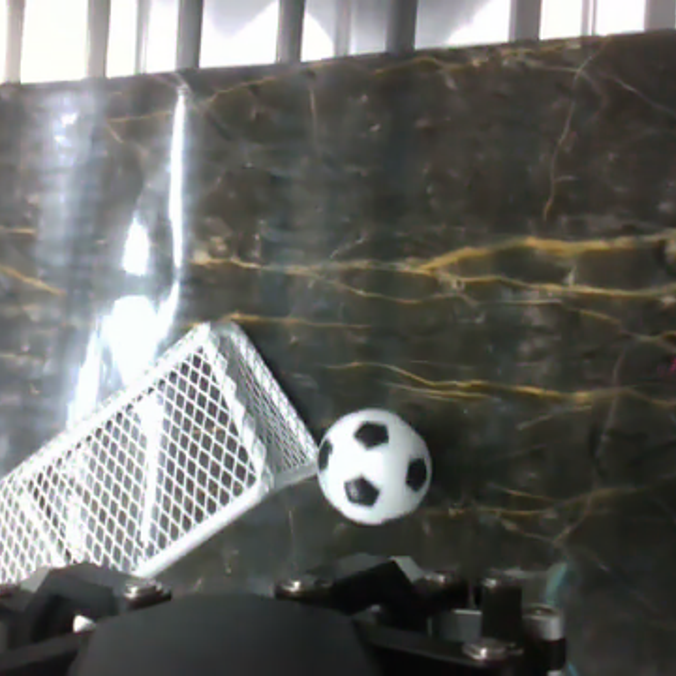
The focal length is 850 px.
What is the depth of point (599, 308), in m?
0.265
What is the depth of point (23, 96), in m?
0.346
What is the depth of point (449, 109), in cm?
28.3
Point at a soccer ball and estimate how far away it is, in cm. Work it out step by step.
Location: (374, 459)
Opposite edges: (354, 414), (393, 520)
Span in pixels = sqrt((393 - 354)^2 + (520 - 414)^2) = 113 px
True span: about 3.4 cm
Distance = focal length * true span / span in pixels = 850 * 3.4 / 113 = 25.6 cm
